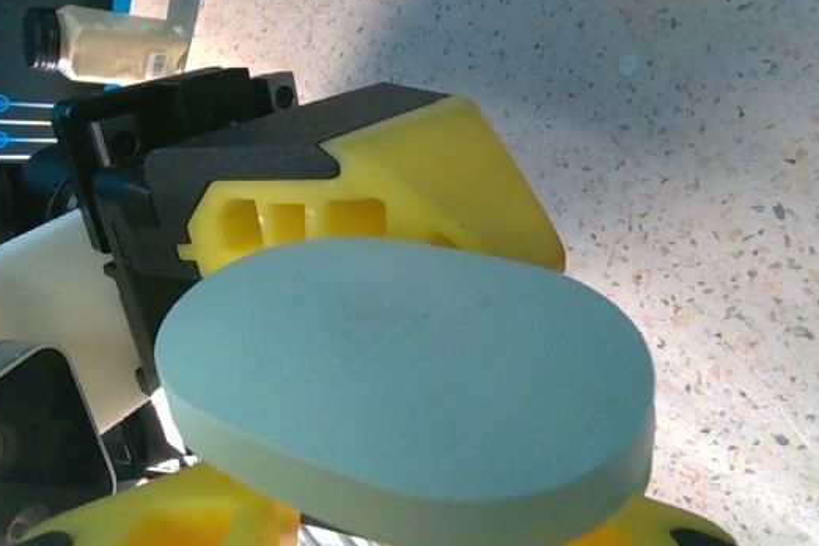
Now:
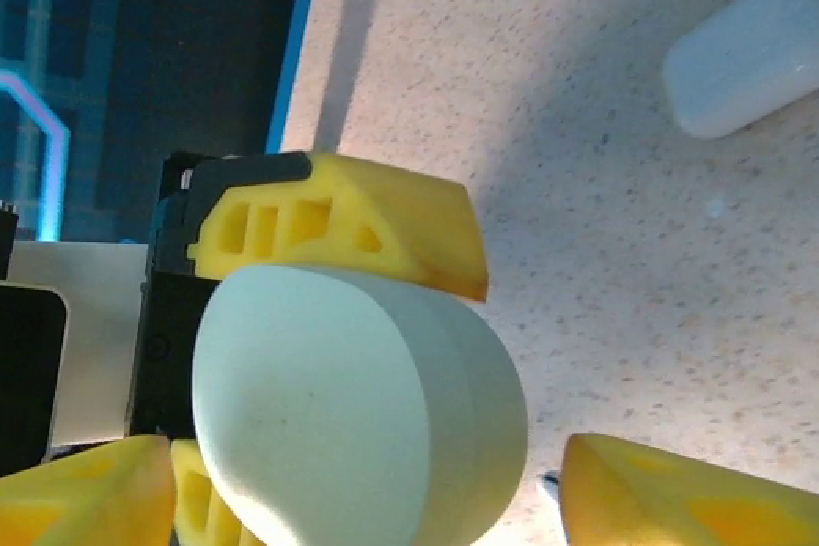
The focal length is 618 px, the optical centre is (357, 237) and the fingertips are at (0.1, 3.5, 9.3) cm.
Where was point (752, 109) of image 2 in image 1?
out of view
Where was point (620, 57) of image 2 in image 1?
out of view
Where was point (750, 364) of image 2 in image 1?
[653, 227]
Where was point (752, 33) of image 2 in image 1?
out of view
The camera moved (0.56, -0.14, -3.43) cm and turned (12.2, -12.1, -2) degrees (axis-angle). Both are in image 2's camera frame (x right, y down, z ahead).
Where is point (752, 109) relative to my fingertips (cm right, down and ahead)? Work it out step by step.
Match in image 1: out of view, so can't triangulate
Estimated depth: about 21.9 cm
Right of the camera: about 14.2 cm
Down from the camera: about -4.6 cm
Offset = (right, down, depth) - fingertips = (14.2, -4.6, 21.9) - (0.1, 3.5, 9.3) = (14.1, -8.1, 12.6) cm
Between the fingers? no
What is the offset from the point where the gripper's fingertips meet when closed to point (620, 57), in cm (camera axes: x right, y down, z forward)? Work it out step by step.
Match in image 1: out of view, so can't triangulate
Estimated depth: about 28.6 cm
Right of the camera = (x - centre x) * depth / focal length = (620 - 357) * 28.6 / 618 = 12.2 cm
Down from the camera = (y - centre y) * depth / focal length = (57 - 237) * 28.6 / 618 = -8.3 cm
Offset = (right, down, depth) - fingertips = (12.2, -8.3, 28.6) - (0.1, 3.5, 9.3) = (12.1, -11.8, 19.3) cm
Between the fingers? no
